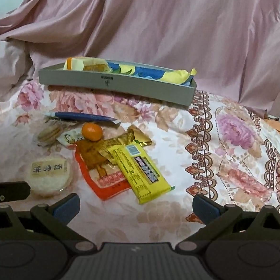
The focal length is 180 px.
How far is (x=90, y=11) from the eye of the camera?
0.438 m

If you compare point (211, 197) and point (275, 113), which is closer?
point (211, 197)

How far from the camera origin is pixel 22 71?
17.54 inches

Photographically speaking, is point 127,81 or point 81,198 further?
point 127,81

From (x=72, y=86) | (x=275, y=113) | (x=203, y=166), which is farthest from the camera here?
(x=275, y=113)

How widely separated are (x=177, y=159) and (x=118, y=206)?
137 mm

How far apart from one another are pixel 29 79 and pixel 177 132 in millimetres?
496

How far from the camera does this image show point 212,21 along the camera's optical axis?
46.6 cm

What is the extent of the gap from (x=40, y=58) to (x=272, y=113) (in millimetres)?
938

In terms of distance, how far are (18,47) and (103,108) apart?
0.354 m

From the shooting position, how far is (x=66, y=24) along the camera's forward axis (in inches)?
16.26

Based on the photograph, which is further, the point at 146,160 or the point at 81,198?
the point at 146,160

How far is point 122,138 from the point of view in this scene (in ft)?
1.000

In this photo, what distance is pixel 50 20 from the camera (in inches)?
14.94

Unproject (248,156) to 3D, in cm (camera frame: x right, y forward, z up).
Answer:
(21.2, 29.7, -2.9)

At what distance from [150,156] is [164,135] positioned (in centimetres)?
6.4

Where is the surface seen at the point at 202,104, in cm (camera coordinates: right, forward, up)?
(13.3, 35.7, 7.8)

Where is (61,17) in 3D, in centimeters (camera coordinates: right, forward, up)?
(-22.7, 39.0, 36.9)

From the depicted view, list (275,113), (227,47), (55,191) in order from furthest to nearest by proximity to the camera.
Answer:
1. (275,113)
2. (227,47)
3. (55,191)

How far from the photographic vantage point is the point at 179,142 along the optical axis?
32.9 centimetres

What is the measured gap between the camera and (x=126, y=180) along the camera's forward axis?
24.6cm

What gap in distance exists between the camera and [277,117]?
2.144 feet

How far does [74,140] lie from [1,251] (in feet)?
0.894
